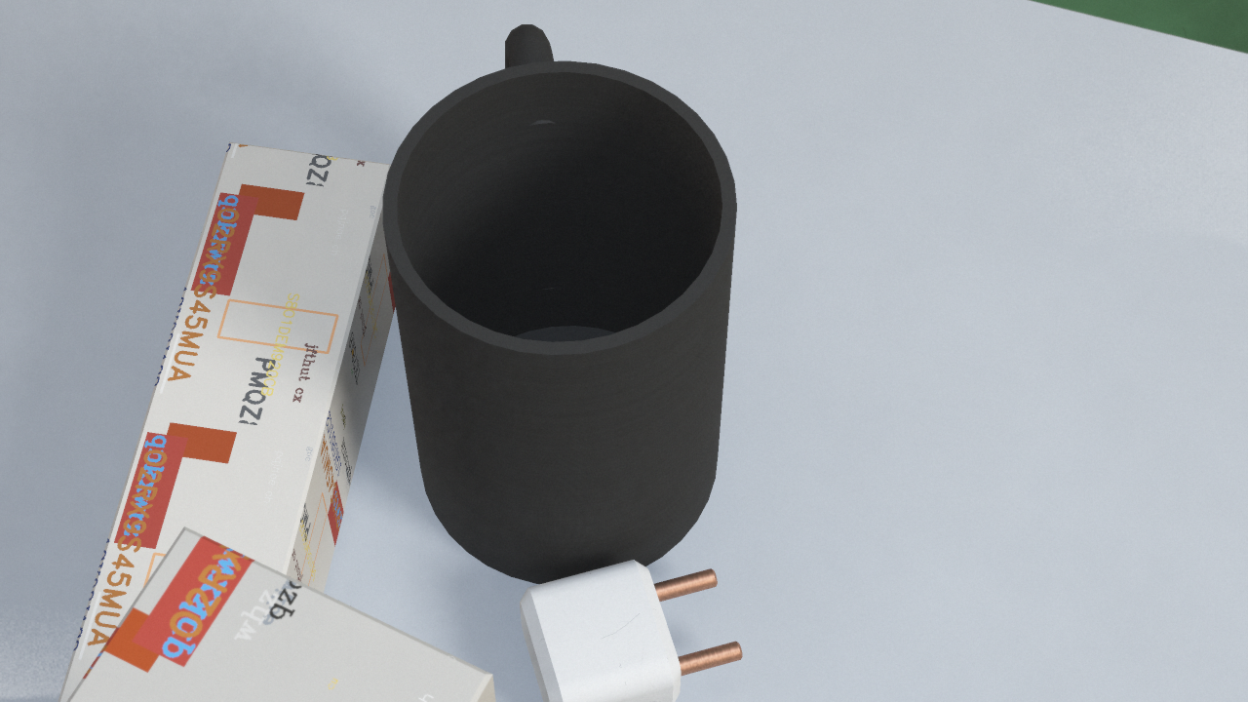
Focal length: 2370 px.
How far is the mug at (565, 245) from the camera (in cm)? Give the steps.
Physical span ≈ 12.5 cm
Edges: (531, 25), (614, 563)
Apparent span = √((614 − 531)² + (563 − 25)²) = 544 px
Depth = focal length × physical span / apparent span = 2370 × 12.5 / 544 = 54.5 cm
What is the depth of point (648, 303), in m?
0.571
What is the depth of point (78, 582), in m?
0.560
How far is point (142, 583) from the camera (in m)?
0.512
